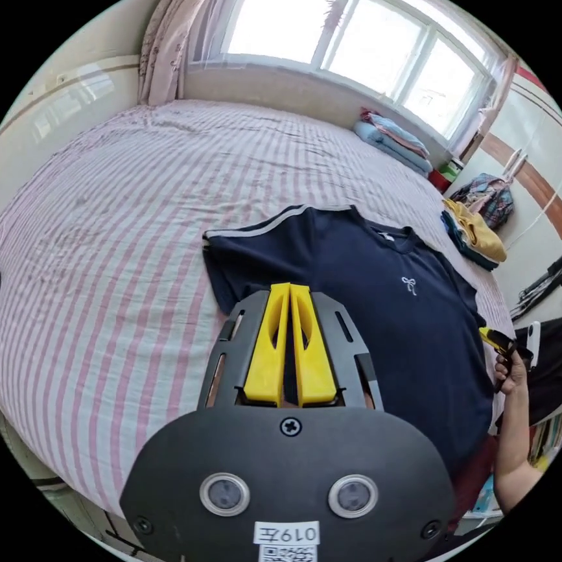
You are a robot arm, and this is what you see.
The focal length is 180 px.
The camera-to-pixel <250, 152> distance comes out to 17in.
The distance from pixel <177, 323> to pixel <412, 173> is 50in.
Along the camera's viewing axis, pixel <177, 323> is 7in out.
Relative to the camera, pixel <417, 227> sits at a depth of 17in.
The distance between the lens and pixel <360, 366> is 3in.
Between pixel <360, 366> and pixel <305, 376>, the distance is 1in.
